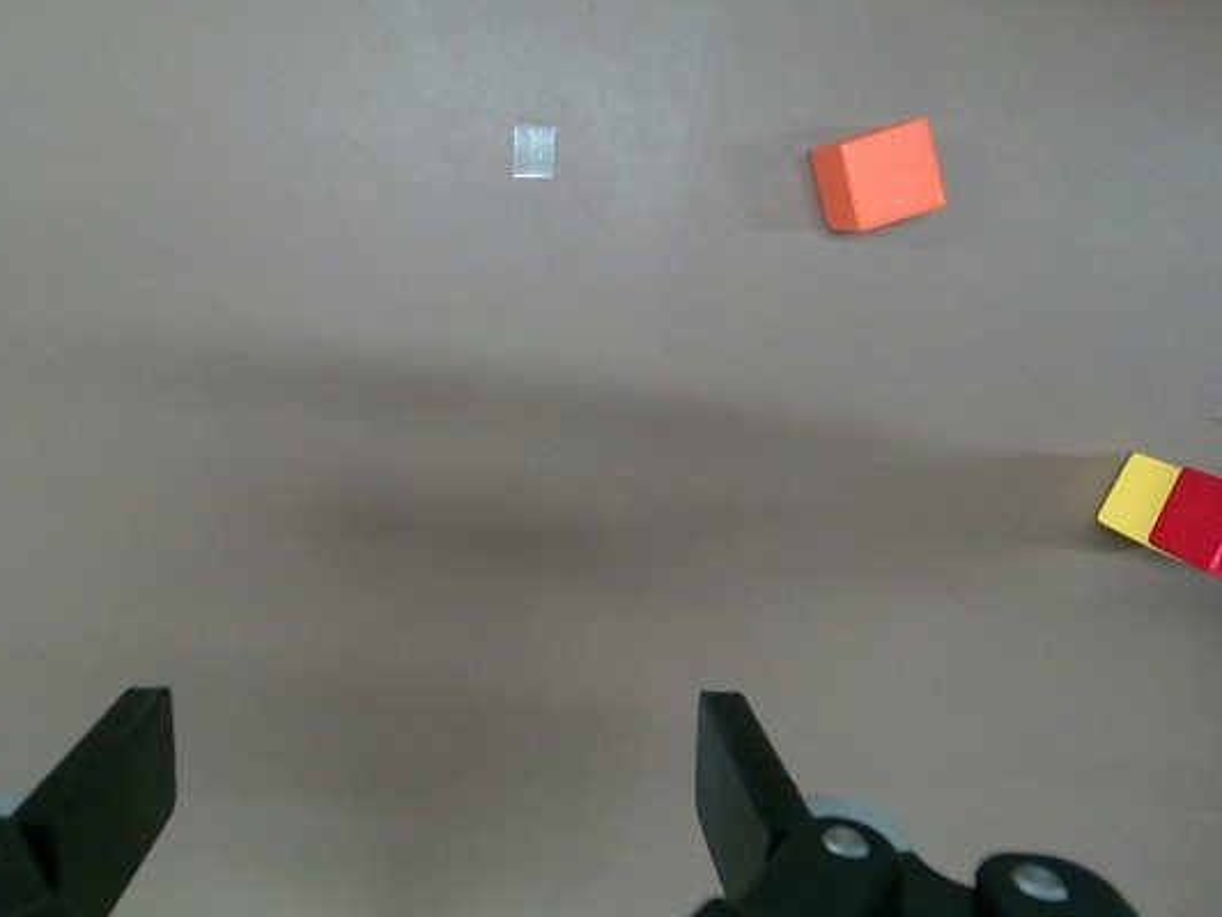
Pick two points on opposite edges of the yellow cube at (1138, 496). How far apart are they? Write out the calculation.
True size ≈ 4.9 cm
Edge pixels: (1125, 533), (1153, 458)
Size in the image = √((1153 − 1125)² + (533 − 458)²) = 80 px
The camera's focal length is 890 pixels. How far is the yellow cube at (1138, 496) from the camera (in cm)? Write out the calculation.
Distance from the camera = focal length × true size / size in the image = 890 × 4.9 / 80 = 54.5 cm
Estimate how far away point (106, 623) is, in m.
0.576
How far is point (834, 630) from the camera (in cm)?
57.6
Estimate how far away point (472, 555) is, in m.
0.568
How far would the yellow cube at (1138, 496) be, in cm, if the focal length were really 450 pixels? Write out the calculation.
Distance from the camera = focal length × true size / size in the image = 450 × 4.9 / 80 = 27.6 cm
